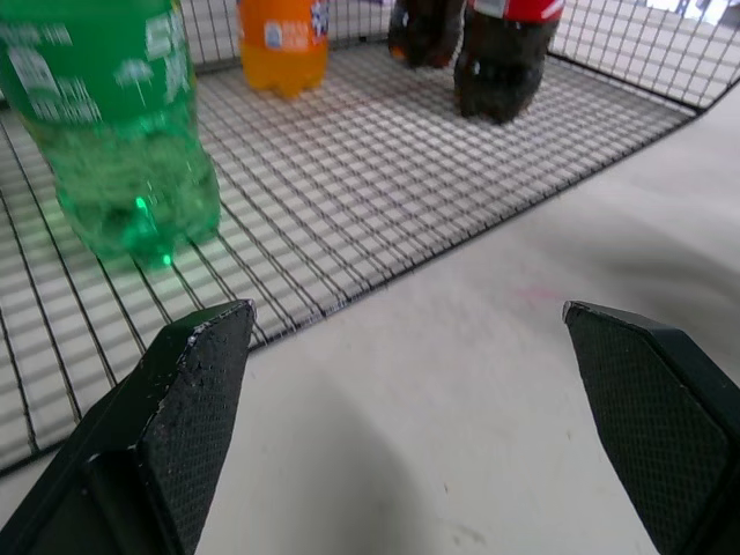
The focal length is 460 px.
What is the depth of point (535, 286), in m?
0.203
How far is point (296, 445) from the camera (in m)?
0.142
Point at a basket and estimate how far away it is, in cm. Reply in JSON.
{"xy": [382, 185], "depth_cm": 25.4}
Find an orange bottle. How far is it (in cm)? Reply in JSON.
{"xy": [282, 43], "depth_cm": 29.3}
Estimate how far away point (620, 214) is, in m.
0.249
